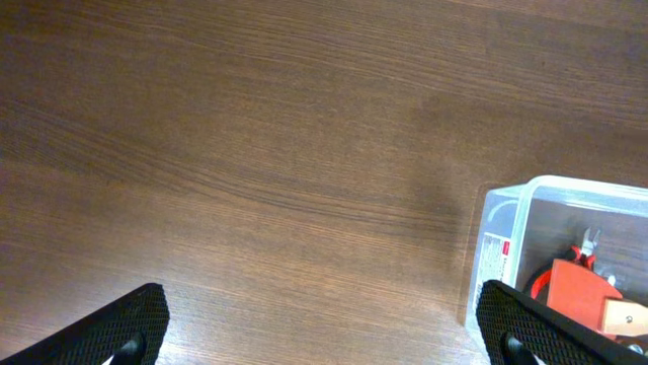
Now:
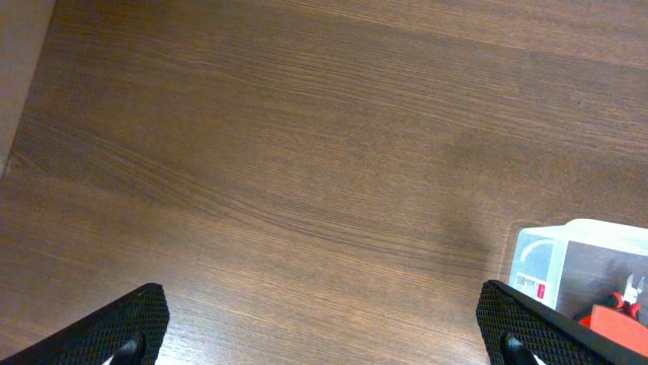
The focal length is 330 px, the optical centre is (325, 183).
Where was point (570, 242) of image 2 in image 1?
[533, 201]
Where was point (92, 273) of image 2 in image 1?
[50, 257]
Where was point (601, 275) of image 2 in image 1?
[561, 230]
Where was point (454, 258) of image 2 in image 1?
[424, 222]
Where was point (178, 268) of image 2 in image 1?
[143, 246]
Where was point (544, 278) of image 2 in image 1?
[509, 236]
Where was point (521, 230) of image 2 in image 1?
[489, 192]
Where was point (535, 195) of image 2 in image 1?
[501, 156]
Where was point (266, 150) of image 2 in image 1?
[230, 120]
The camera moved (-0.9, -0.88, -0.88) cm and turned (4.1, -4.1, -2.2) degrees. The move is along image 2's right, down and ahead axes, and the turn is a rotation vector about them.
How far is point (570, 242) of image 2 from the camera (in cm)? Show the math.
Same point in image 1: (533, 201)
Lens distortion: small
Corrected for the turn = (533, 201) rotated by (-4.1, 4.1, 2.2) degrees = (568, 235)
Parallax in y = 235 − 242 = -7 px, too small to triangulate
Estimated depth ≈ 35.3 cm
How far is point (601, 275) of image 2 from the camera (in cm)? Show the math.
Same point in image 1: (561, 230)
Lens distortion: small
Corrected for the turn = (561, 230) rotated by (-4.1, 4.1, 2.2) degrees = (600, 268)
Parallax in y = 268 − 275 = -7 px, too small to triangulate
Estimated depth ≈ 34.7 cm
